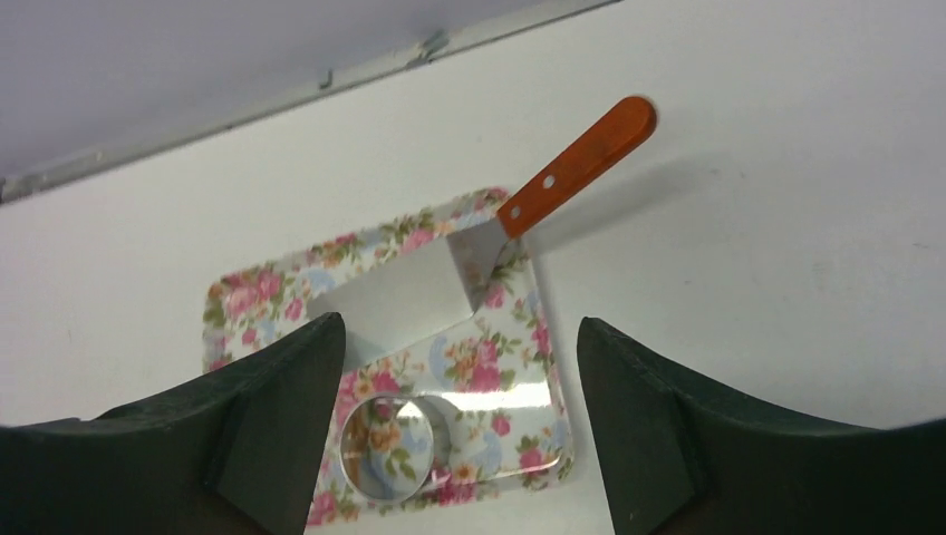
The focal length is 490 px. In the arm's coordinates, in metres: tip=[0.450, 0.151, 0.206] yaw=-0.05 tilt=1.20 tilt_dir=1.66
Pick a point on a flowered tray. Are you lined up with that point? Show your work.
Flowered tray: at (481, 365)
Going straight down, the gripper lands at: (560, 375)
Error right in the picture: about -0.058 m
Error up in the picture: about 0.010 m
Picture right, in the arm's axes = (cos(yaw), sin(yaw)) = (cos(-0.05), sin(-0.05)) = (0.999, -0.050)
Picture up, in the arm's axes = (-sin(yaw), cos(yaw)) = (0.050, 0.999)
Move = error right * picture right + error up * picture up = -0.058 * (0.999, -0.050) + 0.010 * (0.050, 0.999) = (-0.057, 0.013) m
Goal = tip + move = (0.450, 0.151) + (-0.057, 0.013) = (0.393, 0.164) m
Distance to move = sqrt((-0.057)^2 + 0.013^2) = 0.058 m
Lined up (within 0.02 m)? 0.058 >= 0.02, so no
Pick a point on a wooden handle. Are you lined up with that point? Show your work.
Wooden handle: at (621, 128)
Going straight down, the gripper lands at: (560, 375)
Error right in the picture: about 0.053 m
Error up in the picture: about 0.123 m
Picture right, in the arm's axes = (cos(yaw), sin(yaw)) = (cos(-0.05), sin(-0.05)) = (0.999, -0.050)
Picture up, in the arm's axes = (-sin(yaw), cos(yaw)) = (0.050, 0.999)
Move = error right * picture right + error up * picture up = 0.053 * (0.999, -0.050) + 0.123 * (0.050, 0.999) = (0.059, 0.120) m
Goal = tip + move = (0.450, 0.151) + (0.059, 0.120) = (0.509, 0.271) m
Distance to move = sqrt(0.059^2 + 0.120^2) = 0.134 m
Lined up (within 0.02 m)? 0.134 >= 0.02, so no
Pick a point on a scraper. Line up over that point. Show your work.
Scraper: at (415, 295)
Going straight down, the gripper lands at: (560, 375)
Error right in the picture: about -0.110 m
Error up in the picture: about 0.065 m
Picture right, in the arm's axes = (cos(yaw), sin(yaw)) = (cos(-0.05), sin(-0.05)) = (0.999, -0.050)
Picture up, in the arm's axes = (-sin(yaw), cos(yaw)) = (0.050, 0.999)
Move = error right * picture right + error up * picture up = -0.110 * (0.999, -0.050) + 0.065 * (0.050, 0.999) = (-0.107, 0.070) m
Goal = tip + move = (0.450, 0.151) + (-0.107, 0.070) = (0.343, 0.221) m
Distance to move = sqrt((-0.107)^2 + 0.070^2) = 0.128 m
Lined up before moving (within 0.02 m)? 0.128 >= 0.02, so no
